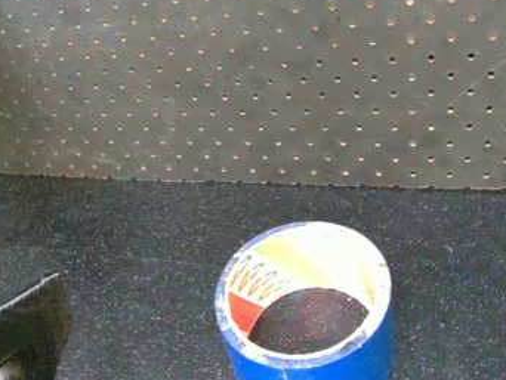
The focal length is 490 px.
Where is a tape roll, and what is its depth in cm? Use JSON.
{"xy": [308, 274], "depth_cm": 28.8}
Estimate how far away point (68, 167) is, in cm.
46.0
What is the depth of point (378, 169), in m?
0.377
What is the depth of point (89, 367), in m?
0.275
